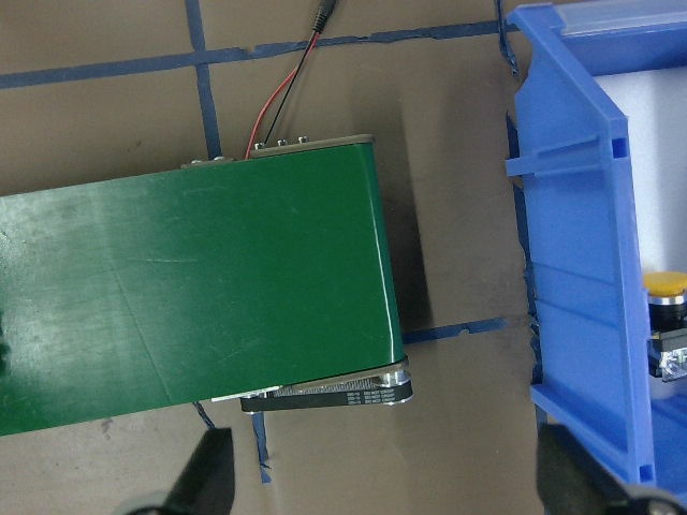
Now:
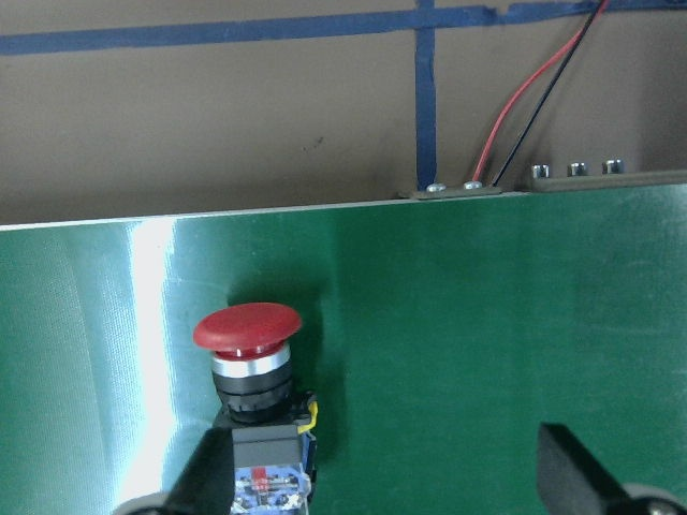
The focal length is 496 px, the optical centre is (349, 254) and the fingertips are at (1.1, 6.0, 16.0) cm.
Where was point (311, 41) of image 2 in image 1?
[124, 77]
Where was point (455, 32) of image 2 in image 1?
[222, 66]
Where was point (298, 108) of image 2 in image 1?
[120, 123]
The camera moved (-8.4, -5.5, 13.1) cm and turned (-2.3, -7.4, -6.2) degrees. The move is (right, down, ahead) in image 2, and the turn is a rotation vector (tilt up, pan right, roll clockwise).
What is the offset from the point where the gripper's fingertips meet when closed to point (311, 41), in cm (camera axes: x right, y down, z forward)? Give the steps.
In image 1: (124, 77)
Lens distortion: small
With the camera's turn undone = (124, 77) rotated by (2.3, 7.4, 6.2) degrees = (215, 44)
Parallax in x = 215 − 311 = -96 px
Pixels from centre = 215 − 349 = -134 px
Depth = (focal length × move right − pixels from centre × move ahead) ÷ parallax = (496 × (-8.4) − (-134) × 13.1) ÷ (-96) = (-4166.4 − (-1755.4)) ÷ (-96) = -2411 ÷ (-96) = 25.1 cm
Right of the camera = (x − centre x) × depth ÷ focal length = (311 − 349) × 25.1 ÷ 496 = -1.9 cm
Down from the camera = (y − centre y) × depth ÷ focal length = (41 − 254) × 25.1 ÷ 496 = -10.8 cm
Offset = (right, down, depth) − fingertips = (-1.9, -10.8, 25.1) − (1.1, 6.0, 16.0) = (-3.0, -16.8, 9.1) cm
Between the fingers? no
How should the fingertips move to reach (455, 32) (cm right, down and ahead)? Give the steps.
In image 1: (222, 66)
Lens distortion: small
With the camera's turn undone = (222, 66) rotated by (2.3, 7.4, 6.2) degrees = (309, 38)
Parallax in x = 309 − 455 = -146 px
Pixels from centre = 309 − 349 = -40 px
Depth = (focal length × move right − pixels from centre × move ahead) ÷ parallax = (496 × (-8.4) − (-40) × 13.1) ÷ (-146) = (-4166.4 − (-524)) ÷ (-146) = -3642.4 ÷ (-146) = 24.9 cm
Right of the camera = (x − centre x) × depth ÷ focal length = (455 − 349) × 24.9 ÷ 496 = 5.3 cm
Down from the camera = (y − centre y) × depth ÷ focal length = (32 − 254) × 24.9 ÷ 496 = -11.1 cm
Offset = (right, down, depth) − fingertips = (5.3, -11.1, 24.9) − (1.1, 6.0, 16.0) = (4.2, -17.1, 8.9) cm
Between the fingers? no
